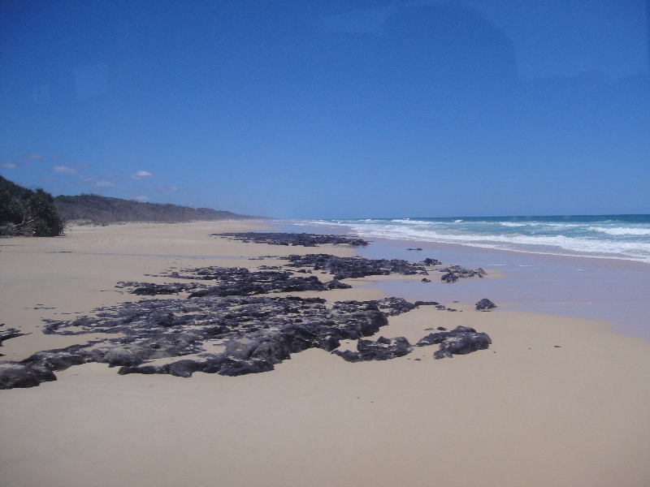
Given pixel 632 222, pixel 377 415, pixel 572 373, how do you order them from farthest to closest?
1. pixel 632 222
2. pixel 572 373
3. pixel 377 415

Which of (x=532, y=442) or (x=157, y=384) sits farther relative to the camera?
(x=157, y=384)

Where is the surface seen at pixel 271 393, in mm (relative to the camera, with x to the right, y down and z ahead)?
(-515, 1450, 4137)

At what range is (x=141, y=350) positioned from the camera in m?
4.99

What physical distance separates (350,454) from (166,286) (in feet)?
26.3

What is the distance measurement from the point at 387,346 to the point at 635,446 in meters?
2.68

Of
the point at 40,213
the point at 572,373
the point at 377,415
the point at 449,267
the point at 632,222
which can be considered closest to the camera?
the point at 377,415

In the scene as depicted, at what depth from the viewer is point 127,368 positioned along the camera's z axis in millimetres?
4551

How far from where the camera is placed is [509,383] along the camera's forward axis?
4.43 metres

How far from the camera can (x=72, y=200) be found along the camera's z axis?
60.2 metres

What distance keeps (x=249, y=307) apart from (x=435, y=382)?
167 inches

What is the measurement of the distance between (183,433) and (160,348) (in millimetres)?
2020

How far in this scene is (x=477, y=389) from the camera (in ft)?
14.0

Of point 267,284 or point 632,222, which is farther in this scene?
point 632,222

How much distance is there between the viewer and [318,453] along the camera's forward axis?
3.18 m

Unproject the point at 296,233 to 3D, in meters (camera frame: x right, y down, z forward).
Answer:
(-2.73, -0.99, 41.72)

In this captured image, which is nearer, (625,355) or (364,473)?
(364,473)

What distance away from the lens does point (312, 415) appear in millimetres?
3729

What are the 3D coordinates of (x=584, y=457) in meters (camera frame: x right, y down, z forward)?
(1.90, 1.57, 3.13)

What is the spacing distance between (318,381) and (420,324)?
9.54 ft

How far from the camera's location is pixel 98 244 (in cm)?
2086

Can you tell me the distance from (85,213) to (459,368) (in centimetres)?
5734

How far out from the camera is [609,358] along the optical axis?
204 inches
